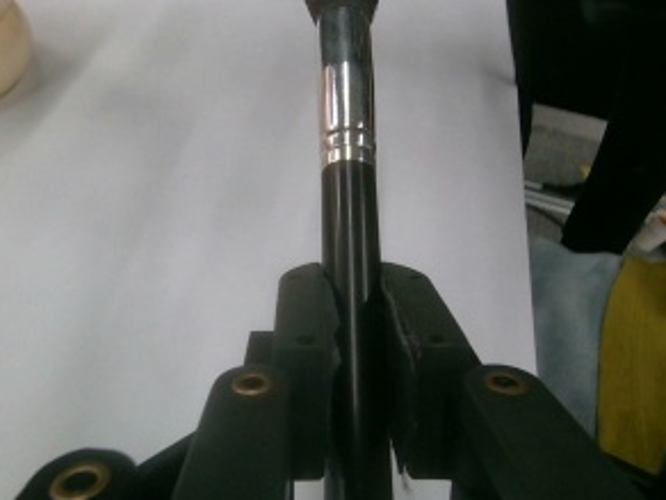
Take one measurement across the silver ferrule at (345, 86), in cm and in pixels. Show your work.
Physical span ≈ 1.0 cm
Edge pixels: (321, 87), (372, 85)
Apparent span = √((372 − 321)² + (87 − 85)²) = 51 px
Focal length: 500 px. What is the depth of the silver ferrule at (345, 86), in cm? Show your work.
Depth = focal length × physical span ÷ apparent span = 500 × 1.0 ÷ 51 = 9.8 cm
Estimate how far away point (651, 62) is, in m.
0.360
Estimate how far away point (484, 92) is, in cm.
33.7
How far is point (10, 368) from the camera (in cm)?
17.3
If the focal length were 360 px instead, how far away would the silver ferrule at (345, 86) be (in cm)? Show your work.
Depth = focal length × physical span ÷ apparent span = 360 × 1.0 ÷ 51 = 7.1 cm
